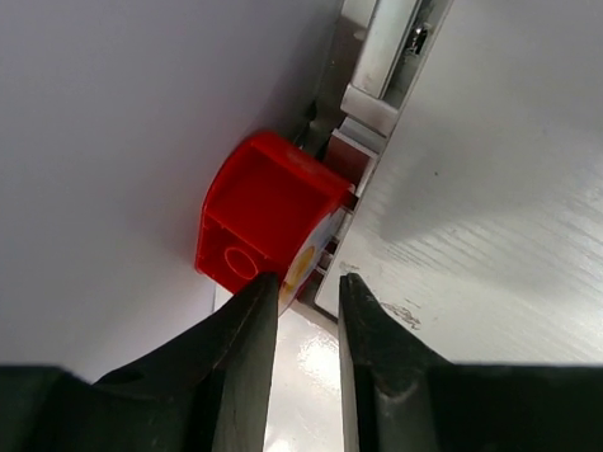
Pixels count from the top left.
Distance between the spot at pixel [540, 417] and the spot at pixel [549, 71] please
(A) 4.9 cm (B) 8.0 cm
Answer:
B
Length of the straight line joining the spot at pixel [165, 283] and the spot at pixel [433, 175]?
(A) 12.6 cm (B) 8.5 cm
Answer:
B
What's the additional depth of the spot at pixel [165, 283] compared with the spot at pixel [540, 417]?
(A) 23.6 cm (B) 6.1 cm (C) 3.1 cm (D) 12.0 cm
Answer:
D
